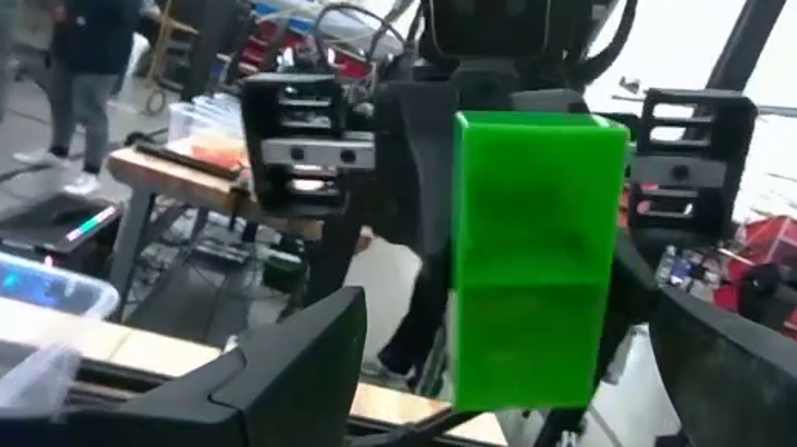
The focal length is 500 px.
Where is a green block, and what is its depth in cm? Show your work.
Position in the image: (541, 159)
Endpoints: (455, 259), (610, 264)
Apparent span = √((610 − 455)² + (264 − 259)²) = 155 px
Actual span ≈ 3.1 cm
Distance from the camera = focal length × actual span ÷ apparent span = 500 × 3.1 ÷ 155 = 10.0 cm
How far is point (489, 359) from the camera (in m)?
0.105
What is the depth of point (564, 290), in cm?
10.1
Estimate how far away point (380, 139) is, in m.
0.176
